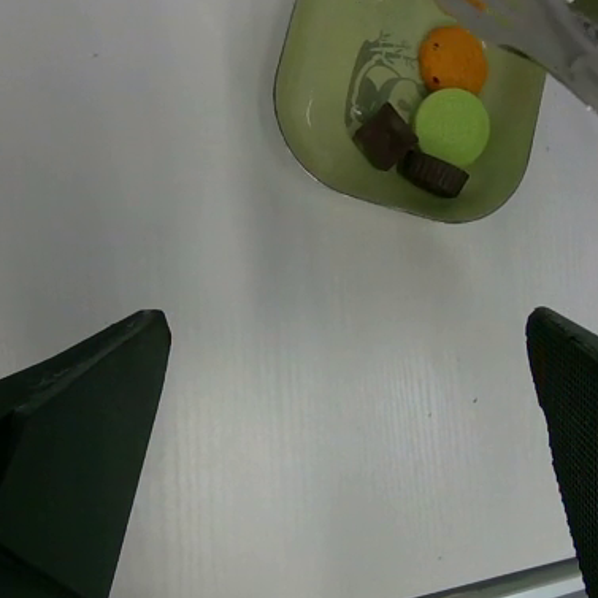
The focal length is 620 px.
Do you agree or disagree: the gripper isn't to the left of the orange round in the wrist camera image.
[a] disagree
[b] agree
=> a
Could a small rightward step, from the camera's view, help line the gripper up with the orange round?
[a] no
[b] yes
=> b
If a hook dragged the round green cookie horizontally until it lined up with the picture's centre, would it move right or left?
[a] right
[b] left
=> b
